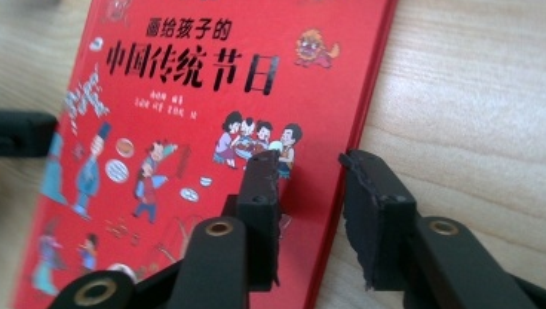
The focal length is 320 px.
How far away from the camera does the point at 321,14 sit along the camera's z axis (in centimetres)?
11.0

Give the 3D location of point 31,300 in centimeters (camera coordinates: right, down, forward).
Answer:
(-14.5, 8.8, 19.8)

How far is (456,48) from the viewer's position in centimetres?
10.4

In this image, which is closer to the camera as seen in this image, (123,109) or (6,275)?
(123,109)

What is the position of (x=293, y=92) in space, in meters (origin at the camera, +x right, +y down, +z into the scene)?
(0.007, -0.021, 0.112)

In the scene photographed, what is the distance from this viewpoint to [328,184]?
10.0 centimetres

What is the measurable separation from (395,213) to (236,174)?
67mm

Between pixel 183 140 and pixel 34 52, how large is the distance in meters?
0.21

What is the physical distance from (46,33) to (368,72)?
10.59 inches

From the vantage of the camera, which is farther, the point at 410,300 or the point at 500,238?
the point at 500,238

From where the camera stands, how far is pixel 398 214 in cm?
6.7

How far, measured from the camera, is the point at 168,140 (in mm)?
151

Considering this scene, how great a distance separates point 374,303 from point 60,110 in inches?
9.38

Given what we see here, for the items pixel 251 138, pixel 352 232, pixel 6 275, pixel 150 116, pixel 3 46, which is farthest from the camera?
pixel 3 46

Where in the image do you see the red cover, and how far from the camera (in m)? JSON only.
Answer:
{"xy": [195, 91], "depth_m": 0.151}

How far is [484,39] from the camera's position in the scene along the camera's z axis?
0.326ft

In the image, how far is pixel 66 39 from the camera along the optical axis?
0.794ft

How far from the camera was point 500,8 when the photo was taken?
0.10 m
